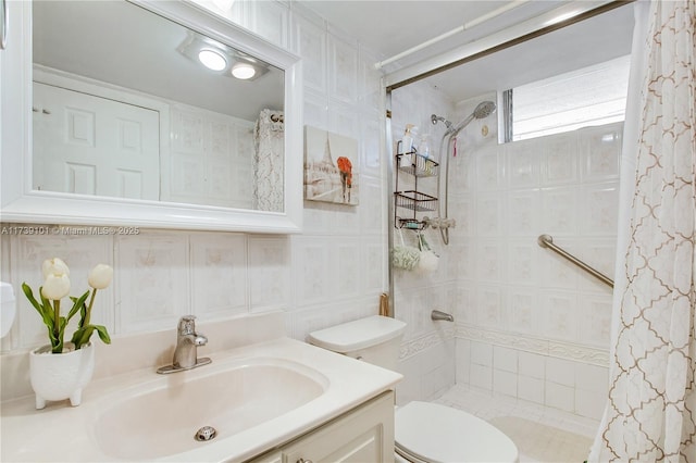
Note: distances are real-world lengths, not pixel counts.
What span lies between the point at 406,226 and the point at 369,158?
0.43 meters

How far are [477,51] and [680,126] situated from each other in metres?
0.71

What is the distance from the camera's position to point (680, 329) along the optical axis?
0.88 metres

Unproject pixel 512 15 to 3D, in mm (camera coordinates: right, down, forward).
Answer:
(711, -932, 1462)

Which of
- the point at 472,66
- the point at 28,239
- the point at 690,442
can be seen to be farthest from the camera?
the point at 472,66

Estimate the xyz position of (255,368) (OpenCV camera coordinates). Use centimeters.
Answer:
(-27, 40, 98)

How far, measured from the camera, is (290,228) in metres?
1.20

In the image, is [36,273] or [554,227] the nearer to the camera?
[36,273]

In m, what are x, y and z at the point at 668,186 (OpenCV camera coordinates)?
(0.87, -0.12, 0.92)

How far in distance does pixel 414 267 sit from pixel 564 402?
3.94 feet

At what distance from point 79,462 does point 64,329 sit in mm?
332

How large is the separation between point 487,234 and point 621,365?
1272mm

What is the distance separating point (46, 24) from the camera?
0.78 m

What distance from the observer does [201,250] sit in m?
1.03

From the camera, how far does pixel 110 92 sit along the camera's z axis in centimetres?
86

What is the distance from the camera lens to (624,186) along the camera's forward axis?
1049 millimetres

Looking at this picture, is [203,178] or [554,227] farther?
[554,227]

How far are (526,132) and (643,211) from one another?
134cm

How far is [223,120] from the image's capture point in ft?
3.51

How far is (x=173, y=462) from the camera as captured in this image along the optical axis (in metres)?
0.53

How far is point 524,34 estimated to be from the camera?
1.21 metres

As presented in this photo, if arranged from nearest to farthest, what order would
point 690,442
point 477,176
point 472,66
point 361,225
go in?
point 690,442, point 361,225, point 472,66, point 477,176

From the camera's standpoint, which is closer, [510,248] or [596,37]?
[596,37]
